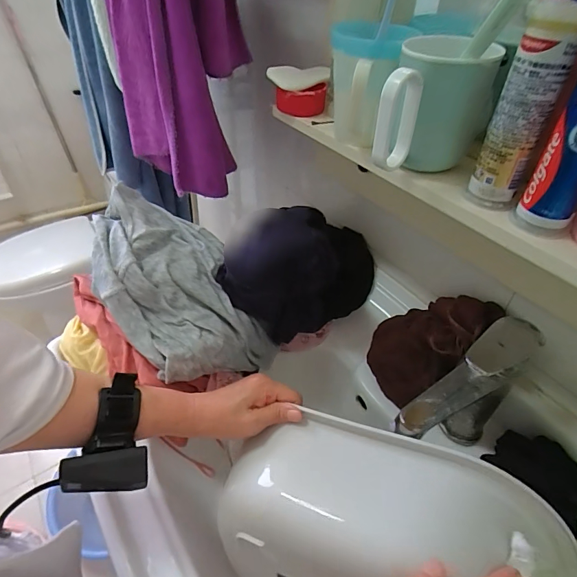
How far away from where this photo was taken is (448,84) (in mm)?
340

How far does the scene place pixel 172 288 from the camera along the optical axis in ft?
1.484

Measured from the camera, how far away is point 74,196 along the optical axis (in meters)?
1.668

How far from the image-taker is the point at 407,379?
495 millimetres

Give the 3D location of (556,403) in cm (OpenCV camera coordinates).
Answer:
(29.9, 12.8, 43.8)

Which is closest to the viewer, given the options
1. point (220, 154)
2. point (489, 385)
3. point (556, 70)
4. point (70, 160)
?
point (556, 70)

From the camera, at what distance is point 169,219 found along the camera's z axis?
0.523m

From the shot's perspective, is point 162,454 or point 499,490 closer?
point 499,490

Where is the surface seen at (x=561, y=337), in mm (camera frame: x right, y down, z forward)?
(292, 53, 420)

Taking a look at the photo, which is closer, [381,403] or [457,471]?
[457,471]

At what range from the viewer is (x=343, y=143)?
0.439 metres

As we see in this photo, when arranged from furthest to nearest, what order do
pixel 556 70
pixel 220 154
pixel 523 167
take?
pixel 220 154 → pixel 523 167 → pixel 556 70

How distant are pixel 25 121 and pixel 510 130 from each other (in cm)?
177.0

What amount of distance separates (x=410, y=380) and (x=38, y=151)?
5.641 ft

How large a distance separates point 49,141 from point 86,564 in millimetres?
1630

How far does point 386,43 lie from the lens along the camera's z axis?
0.359m

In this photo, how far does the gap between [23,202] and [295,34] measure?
1.482 meters

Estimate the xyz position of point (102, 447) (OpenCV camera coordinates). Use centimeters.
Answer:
(-16.5, 14.1, 34.7)

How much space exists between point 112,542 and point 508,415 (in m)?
0.446

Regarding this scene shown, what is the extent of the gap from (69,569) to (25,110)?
1.675 m

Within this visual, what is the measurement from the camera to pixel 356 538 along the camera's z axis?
1.091ft

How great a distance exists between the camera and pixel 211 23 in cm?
52.8

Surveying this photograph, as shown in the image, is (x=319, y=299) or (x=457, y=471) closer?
(x=457, y=471)
